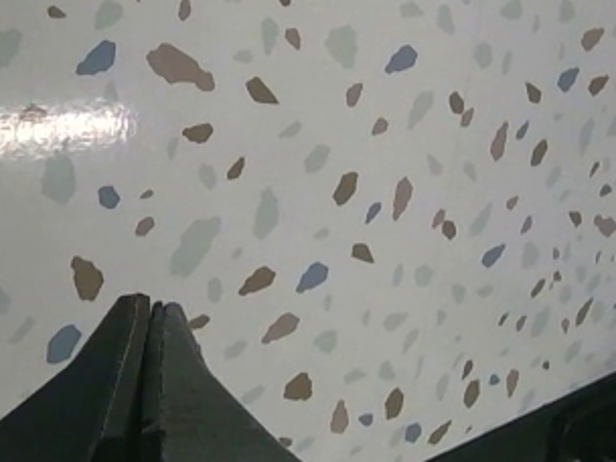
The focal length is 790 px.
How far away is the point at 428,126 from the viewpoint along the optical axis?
376mm

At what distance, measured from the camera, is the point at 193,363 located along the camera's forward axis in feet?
0.355

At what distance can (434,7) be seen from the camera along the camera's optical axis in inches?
13.83

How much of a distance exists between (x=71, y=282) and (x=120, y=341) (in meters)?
0.168

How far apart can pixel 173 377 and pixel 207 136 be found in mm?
198

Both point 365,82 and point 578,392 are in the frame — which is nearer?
point 365,82

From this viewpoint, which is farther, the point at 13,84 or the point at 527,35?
the point at 527,35

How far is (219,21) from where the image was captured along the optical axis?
0.277 meters

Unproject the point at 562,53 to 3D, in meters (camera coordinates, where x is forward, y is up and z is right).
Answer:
(0.429, 0.093, 0.132)

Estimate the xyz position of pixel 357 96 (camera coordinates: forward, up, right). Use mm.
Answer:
(337, 57, 20)

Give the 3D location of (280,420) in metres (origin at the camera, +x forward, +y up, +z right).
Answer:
(0.376, -0.088, -0.014)

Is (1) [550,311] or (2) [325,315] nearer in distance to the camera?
(2) [325,315]

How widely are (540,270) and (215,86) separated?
0.899 feet

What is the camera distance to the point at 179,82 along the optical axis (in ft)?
0.901

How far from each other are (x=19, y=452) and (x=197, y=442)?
18 mm

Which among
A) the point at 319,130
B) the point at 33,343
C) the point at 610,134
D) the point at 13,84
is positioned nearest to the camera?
the point at 13,84

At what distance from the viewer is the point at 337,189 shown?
349 millimetres

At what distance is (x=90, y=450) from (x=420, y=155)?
0.315 meters

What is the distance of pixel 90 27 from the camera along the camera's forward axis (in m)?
0.244

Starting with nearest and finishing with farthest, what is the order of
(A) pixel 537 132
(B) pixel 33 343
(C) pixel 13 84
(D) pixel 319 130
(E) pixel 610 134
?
(C) pixel 13 84 → (B) pixel 33 343 → (D) pixel 319 130 → (A) pixel 537 132 → (E) pixel 610 134

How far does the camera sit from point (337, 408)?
402 millimetres

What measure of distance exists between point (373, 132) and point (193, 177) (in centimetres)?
9.5

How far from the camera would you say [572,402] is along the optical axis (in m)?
0.579
